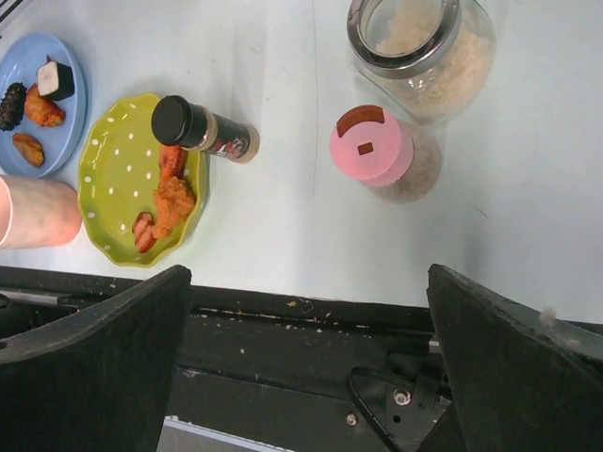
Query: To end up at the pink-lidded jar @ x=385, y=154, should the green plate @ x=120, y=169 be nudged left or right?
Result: Right
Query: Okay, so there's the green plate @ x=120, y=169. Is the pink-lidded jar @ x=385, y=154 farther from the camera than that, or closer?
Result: Closer
